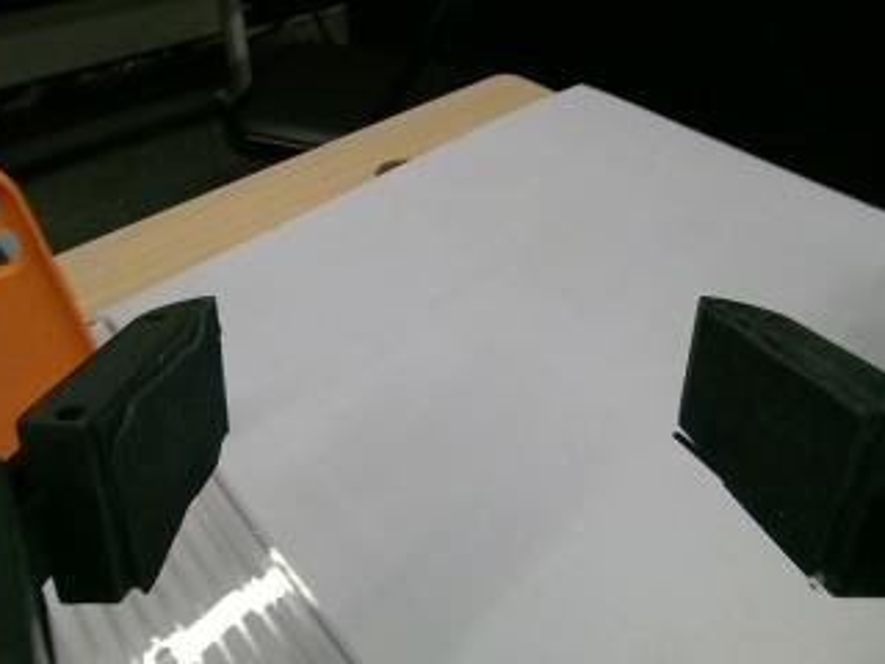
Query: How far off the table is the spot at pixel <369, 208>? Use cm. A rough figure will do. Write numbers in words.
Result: zero centimetres
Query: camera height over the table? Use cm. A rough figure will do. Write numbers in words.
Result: twenty-seven centimetres
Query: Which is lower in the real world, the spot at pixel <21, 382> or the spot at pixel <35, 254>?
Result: the spot at pixel <21, 382>
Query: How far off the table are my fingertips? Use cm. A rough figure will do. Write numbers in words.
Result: nineteen centimetres
